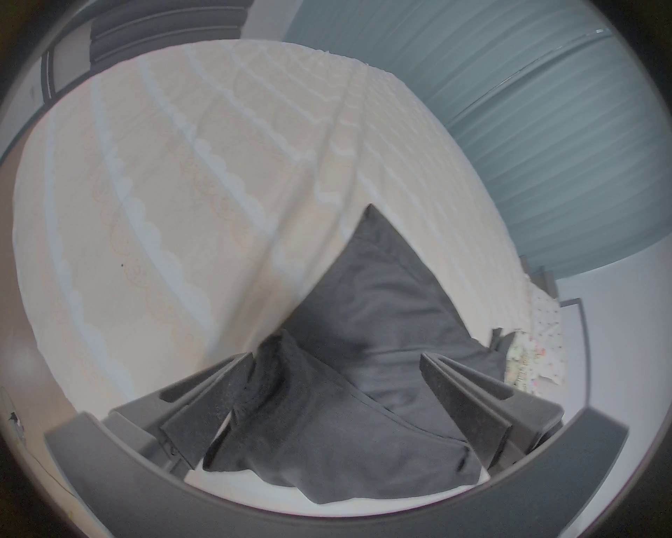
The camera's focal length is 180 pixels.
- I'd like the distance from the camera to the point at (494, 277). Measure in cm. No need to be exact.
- 43 cm
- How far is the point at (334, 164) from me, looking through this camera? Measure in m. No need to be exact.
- 0.19 m
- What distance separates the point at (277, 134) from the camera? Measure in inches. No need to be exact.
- 7 in
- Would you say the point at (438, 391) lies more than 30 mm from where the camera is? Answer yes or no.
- yes
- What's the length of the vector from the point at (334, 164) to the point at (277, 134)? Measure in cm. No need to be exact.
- 7 cm
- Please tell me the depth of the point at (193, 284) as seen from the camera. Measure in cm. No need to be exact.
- 10 cm
